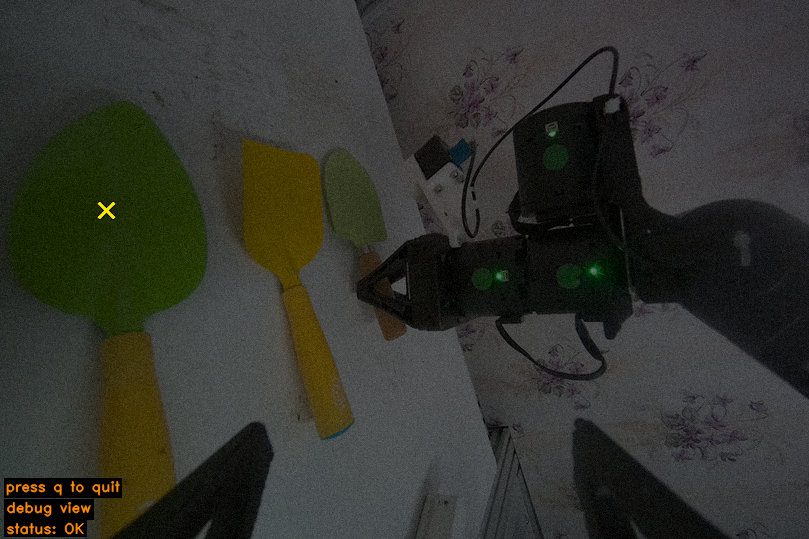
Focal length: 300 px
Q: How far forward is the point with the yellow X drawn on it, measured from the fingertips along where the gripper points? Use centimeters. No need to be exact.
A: 8 cm
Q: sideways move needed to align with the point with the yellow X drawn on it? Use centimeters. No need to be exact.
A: 16 cm to the left
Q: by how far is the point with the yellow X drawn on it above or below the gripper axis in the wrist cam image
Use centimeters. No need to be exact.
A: 4 cm up
